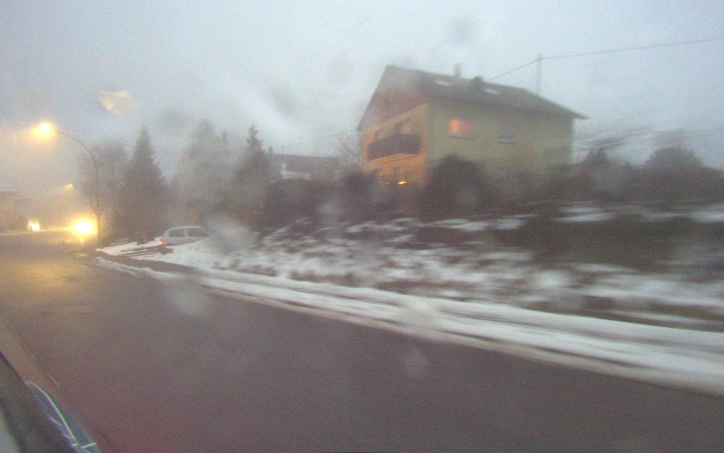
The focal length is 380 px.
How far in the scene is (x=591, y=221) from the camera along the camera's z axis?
6.50 metres

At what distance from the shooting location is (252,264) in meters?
11.7

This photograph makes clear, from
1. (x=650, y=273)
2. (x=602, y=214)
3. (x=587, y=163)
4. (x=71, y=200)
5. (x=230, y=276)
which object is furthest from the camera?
(x=71, y=200)

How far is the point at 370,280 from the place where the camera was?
8.41 meters

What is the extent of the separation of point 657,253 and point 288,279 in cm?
760

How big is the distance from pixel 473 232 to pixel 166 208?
2705cm

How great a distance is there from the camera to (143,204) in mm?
29026

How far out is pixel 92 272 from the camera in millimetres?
13619

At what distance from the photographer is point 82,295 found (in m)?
8.87

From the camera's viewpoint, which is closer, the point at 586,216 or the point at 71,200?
the point at 586,216

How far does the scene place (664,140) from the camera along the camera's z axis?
21.0 feet

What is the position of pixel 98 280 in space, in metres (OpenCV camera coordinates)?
(-7.78, 1.62, 11.33)

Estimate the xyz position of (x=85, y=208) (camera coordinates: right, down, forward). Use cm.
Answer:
(-1796, -106, 2492)

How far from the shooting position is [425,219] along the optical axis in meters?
9.11

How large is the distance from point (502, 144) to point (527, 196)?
1746 cm

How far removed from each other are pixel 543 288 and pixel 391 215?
181 inches

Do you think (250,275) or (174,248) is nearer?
(250,275)

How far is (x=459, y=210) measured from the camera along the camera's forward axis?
8.67m

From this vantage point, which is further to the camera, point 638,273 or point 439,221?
point 439,221

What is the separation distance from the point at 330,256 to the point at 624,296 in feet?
21.4

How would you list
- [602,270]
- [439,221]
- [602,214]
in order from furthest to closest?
[439,221] → [602,214] → [602,270]

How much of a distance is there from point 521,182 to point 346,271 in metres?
4.36

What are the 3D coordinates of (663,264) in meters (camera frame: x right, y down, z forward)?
(4.58, 0.57, 5.60)
